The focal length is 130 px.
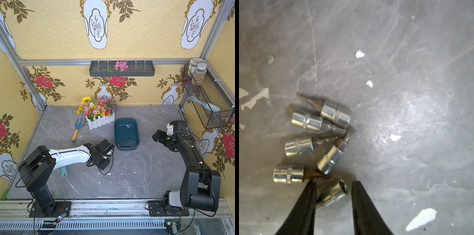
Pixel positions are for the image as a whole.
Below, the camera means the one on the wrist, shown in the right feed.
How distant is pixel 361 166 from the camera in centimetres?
9.8

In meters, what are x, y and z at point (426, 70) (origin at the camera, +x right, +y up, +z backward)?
(0.042, 0.027, -0.090)

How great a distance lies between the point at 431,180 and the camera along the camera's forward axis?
0.108 m

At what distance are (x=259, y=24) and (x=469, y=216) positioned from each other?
195 mm

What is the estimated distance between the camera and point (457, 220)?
4.69 inches

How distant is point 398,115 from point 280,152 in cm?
8.5

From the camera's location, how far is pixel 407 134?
97 millimetres

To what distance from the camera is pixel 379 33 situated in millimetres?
80

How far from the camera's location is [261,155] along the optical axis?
0.279 feet

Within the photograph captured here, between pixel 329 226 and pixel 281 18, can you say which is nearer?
pixel 281 18

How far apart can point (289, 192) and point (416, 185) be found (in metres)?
0.095

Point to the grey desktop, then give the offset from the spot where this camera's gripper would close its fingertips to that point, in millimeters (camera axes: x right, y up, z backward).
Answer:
(427, 102), offset (62, 57, 0)

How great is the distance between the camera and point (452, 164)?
107 millimetres

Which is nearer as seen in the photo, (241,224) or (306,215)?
(306,215)

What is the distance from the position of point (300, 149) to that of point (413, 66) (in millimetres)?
85

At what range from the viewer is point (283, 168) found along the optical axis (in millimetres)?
85

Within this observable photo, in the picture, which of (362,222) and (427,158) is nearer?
(362,222)

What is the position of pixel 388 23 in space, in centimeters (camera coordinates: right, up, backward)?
(1.8, 5.1, -8.0)
